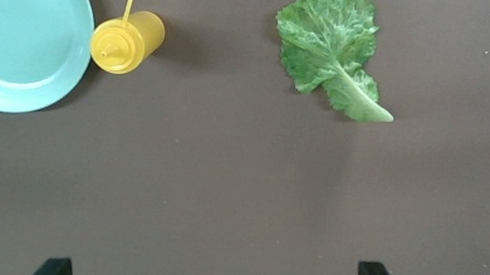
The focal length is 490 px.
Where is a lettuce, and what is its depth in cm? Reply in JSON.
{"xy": [326, 28], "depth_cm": 54.6}
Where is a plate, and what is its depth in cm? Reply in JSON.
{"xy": [4, 24], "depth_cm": 55.3}
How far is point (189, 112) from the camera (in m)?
0.584
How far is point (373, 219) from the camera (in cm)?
61.6
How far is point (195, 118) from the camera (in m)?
0.585
